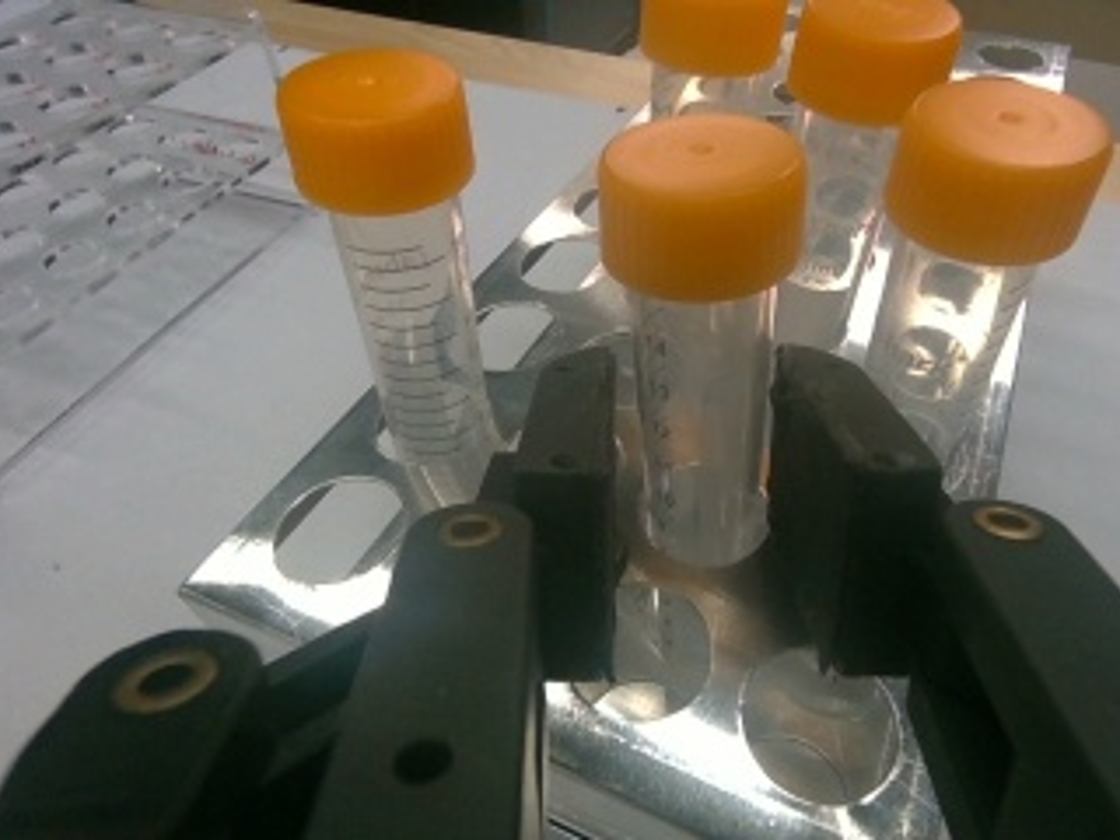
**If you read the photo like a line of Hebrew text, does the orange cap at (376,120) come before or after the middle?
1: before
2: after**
2: after

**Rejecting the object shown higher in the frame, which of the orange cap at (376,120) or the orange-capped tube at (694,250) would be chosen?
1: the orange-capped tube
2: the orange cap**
1: the orange-capped tube

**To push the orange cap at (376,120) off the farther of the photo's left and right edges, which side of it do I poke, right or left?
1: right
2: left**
2: left

